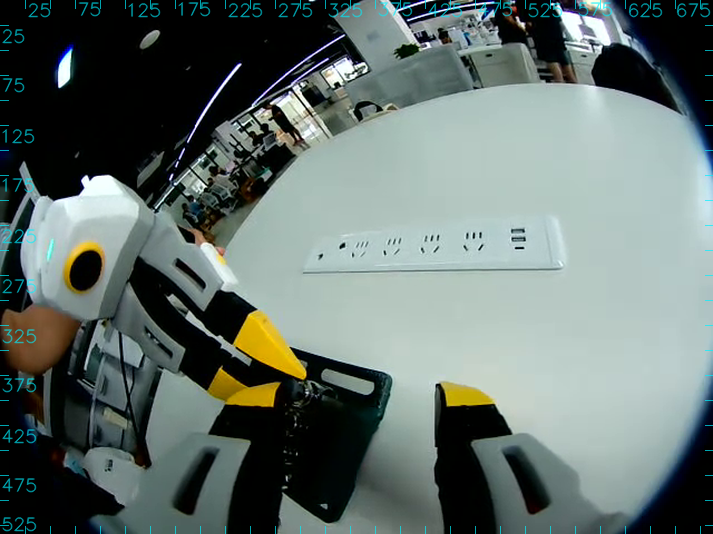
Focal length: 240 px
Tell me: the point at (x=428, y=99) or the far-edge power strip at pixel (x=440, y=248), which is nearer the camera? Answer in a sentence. Of the point at (x=428, y=99) and the far-edge power strip at pixel (x=440, y=248), the lower depth value goes to the far-edge power strip at pixel (x=440, y=248).
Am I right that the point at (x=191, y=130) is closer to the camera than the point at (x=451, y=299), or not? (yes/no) No.
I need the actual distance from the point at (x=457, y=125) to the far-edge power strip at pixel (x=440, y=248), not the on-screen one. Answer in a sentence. Between the point at (x=457, y=125) and the far-edge power strip at pixel (x=440, y=248), the distance is 31.3 cm.
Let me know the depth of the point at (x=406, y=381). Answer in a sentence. Seen from the camera, the point at (x=406, y=381) lies at a depth of 15.5 cm.
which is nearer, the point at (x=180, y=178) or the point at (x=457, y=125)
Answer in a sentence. Weighing the point at (x=180, y=178) against the point at (x=457, y=125) for camera distance, the nearer is the point at (x=457, y=125).
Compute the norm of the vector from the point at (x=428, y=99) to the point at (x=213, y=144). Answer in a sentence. Measured in 3D, the distance from the point at (x=428, y=99) to the point at (x=213, y=144) is 560.2 cm.
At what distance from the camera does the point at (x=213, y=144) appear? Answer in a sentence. The point at (x=213, y=144) has a depth from the camera of 405.6 cm.
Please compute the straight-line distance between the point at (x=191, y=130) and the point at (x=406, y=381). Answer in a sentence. The point at (x=406, y=381) lies at a distance from the point at (x=191, y=130) of about 564.8 cm.
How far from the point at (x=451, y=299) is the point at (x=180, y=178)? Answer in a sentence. The direct distance between the point at (x=180, y=178) and the point at (x=451, y=299) works out to 630.8 cm.
